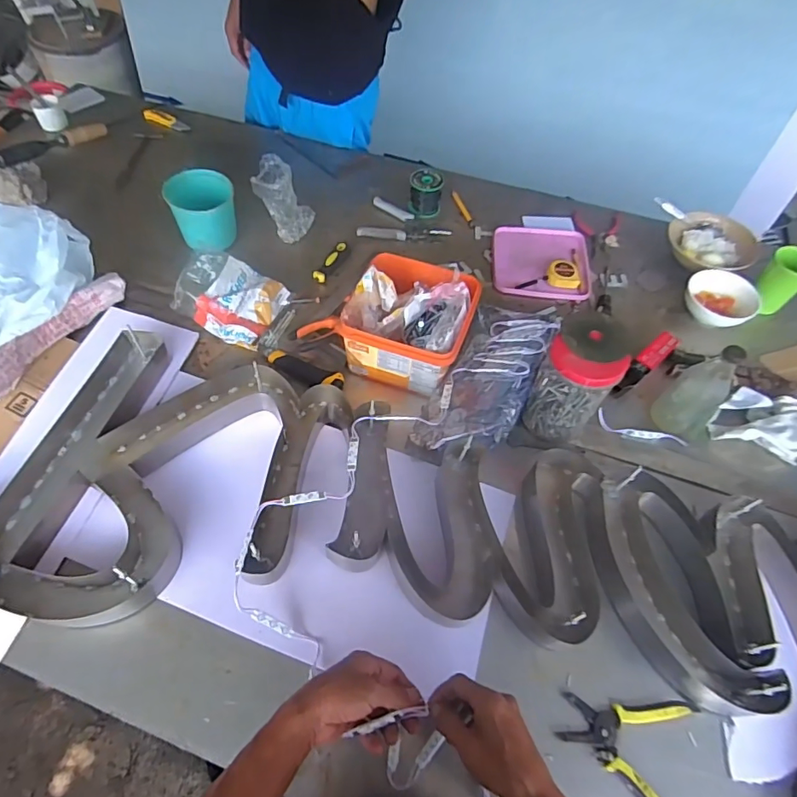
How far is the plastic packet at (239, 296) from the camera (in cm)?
88.6
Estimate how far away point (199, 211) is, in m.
0.900
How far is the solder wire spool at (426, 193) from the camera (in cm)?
106.1
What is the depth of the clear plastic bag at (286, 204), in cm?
99.7
